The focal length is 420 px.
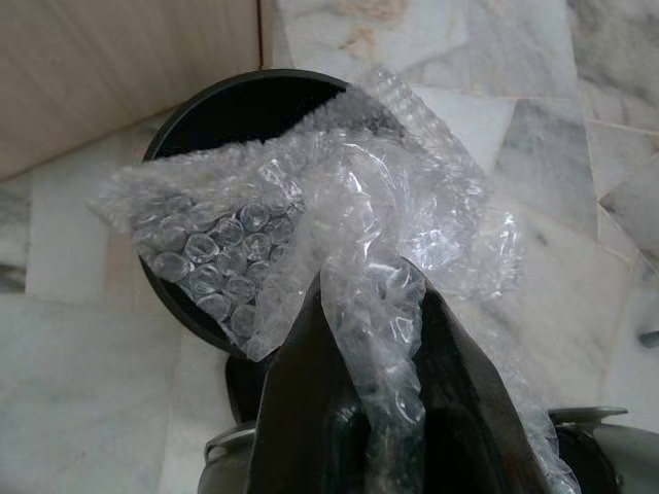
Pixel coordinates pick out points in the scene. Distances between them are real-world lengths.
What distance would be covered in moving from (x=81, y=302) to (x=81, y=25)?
15.36 inches

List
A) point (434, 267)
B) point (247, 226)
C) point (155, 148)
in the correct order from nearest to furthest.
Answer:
point (434, 267) → point (247, 226) → point (155, 148)

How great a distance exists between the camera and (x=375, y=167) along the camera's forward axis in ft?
0.36

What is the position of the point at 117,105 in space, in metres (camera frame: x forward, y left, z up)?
(0.545, 0.279, 0.182)

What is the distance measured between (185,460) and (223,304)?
560 mm

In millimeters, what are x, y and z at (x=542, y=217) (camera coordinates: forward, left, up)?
(769, -387, 50)

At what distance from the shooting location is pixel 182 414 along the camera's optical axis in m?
0.61

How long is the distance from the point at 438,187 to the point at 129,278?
617 millimetres

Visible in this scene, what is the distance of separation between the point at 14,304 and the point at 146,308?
18.6 cm

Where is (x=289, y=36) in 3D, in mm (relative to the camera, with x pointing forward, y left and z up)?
(756, 76, 377)

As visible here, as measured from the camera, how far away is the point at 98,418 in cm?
59.1

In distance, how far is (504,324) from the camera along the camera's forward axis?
706mm

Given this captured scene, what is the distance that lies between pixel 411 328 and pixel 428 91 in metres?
0.80

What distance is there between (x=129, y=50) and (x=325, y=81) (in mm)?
229

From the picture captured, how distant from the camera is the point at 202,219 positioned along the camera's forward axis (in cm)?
14.5

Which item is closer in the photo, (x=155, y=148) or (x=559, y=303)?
(x=155, y=148)

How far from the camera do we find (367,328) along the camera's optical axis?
0.204ft

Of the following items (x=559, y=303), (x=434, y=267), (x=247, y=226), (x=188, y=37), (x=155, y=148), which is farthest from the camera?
(x=559, y=303)

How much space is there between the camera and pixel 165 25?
45.5 cm

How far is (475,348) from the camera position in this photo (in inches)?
2.53

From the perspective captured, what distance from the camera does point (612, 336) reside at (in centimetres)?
74.8

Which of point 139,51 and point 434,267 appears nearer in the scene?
point 434,267
